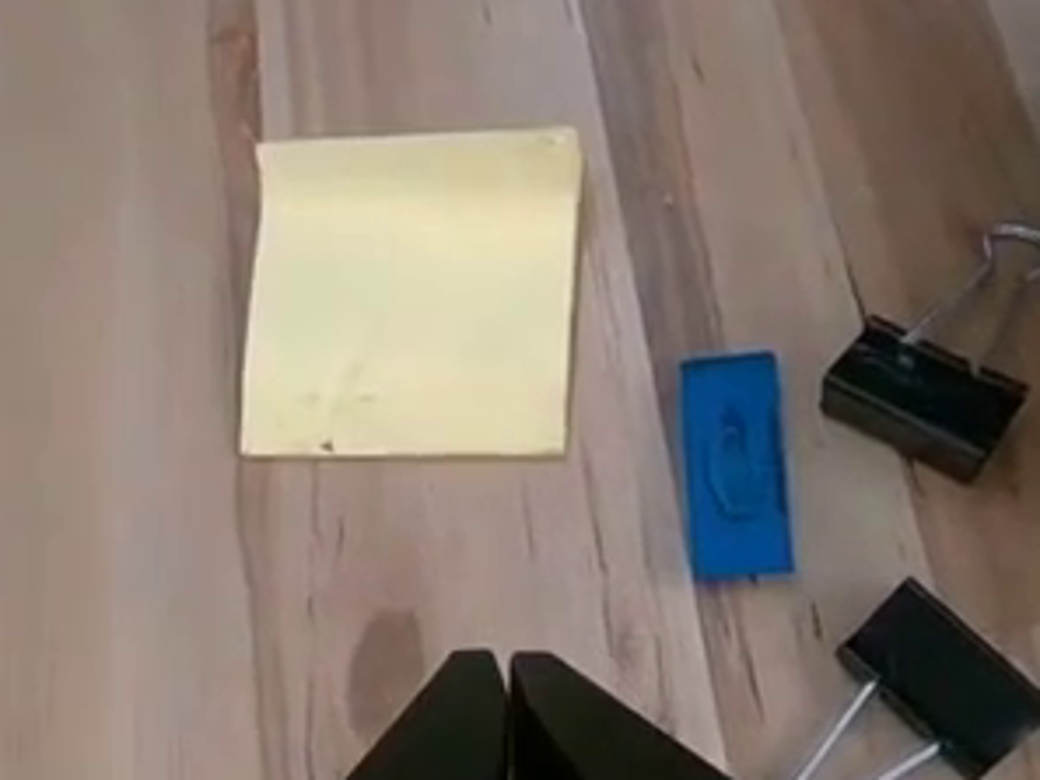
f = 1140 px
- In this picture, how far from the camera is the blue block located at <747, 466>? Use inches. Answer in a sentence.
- Along the camera's viewing axis, the blue block located at <747, 466> is 9 in out.
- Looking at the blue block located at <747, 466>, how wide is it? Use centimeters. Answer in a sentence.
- The blue block located at <747, 466> is roughly 2 cm across.
